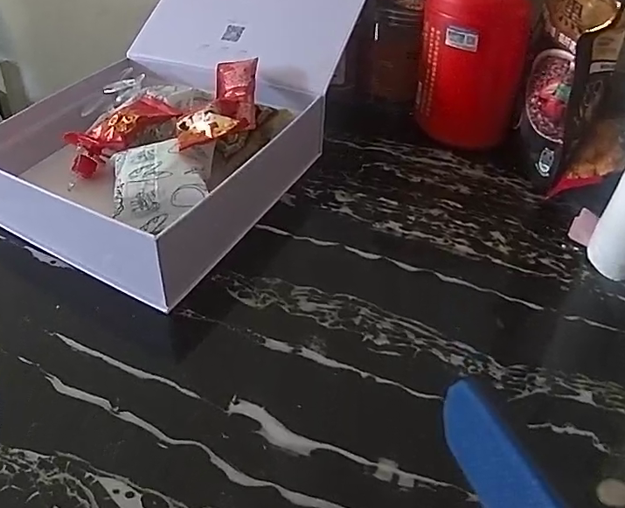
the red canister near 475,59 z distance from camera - 43.9 cm
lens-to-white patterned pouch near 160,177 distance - 35.5 cm
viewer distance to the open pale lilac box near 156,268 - 30.6 cm
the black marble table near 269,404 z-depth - 28.2 cm
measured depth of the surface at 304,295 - 34.7 cm
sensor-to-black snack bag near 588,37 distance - 36.6 cm
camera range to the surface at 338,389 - 29.3 cm
